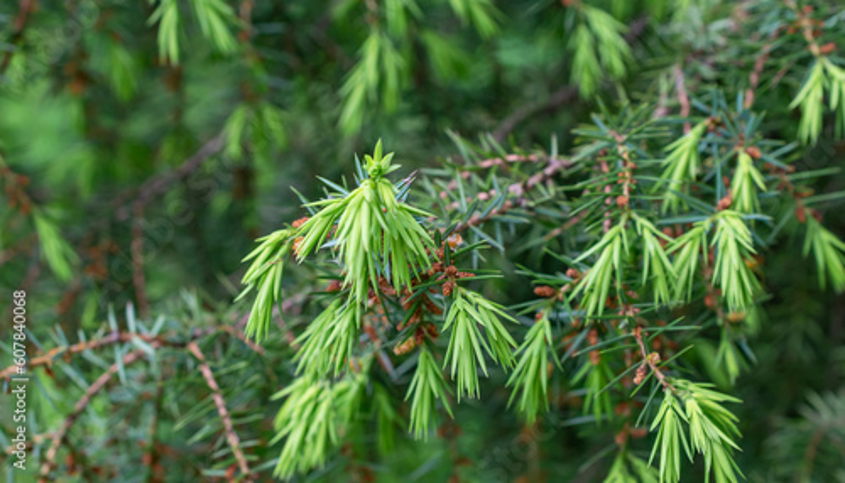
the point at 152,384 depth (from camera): 33 cm
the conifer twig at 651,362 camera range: 25 cm
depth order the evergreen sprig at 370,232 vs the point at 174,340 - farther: The point at 174,340
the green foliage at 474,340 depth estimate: 24 cm
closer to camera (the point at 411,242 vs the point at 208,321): The point at 411,242
